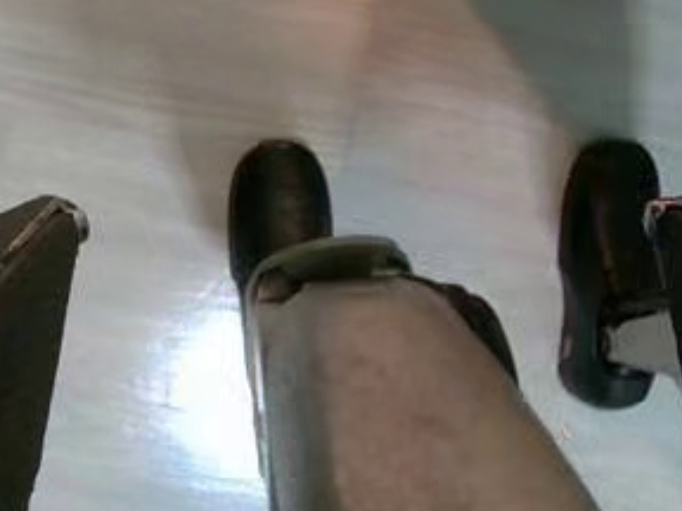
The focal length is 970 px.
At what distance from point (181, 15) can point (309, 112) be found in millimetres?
104

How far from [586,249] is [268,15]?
254mm

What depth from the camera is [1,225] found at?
0.11m

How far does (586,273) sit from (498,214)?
6.9 centimetres

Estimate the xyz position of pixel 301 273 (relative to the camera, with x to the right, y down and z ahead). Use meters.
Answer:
(-0.014, 0.006, 0.339)

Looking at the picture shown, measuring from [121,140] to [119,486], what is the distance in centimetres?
22.2

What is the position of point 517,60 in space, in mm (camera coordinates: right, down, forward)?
(119, -132, 641)

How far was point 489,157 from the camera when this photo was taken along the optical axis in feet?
2.12

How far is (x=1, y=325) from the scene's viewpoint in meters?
0.09

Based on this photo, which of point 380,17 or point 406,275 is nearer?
point 406,275

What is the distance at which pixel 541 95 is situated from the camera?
2.123 feet

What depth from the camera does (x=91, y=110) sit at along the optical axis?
0.60 meters

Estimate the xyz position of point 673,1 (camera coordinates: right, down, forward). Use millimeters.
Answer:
(227, -174, 647)

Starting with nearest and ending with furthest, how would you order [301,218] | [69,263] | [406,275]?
1. [69,263]
2. [406,275]
3. [301,218]

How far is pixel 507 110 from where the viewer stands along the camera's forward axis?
2.109 feet

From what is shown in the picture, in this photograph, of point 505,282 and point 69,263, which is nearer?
point 69,263

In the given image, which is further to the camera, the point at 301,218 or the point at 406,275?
the point at 301,218

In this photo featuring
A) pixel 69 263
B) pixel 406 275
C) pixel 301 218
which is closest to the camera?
pixel 69 263

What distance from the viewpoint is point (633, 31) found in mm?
647

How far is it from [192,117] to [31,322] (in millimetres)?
530

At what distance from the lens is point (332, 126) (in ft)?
2.06

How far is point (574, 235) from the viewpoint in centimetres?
63.4

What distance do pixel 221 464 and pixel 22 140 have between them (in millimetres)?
244
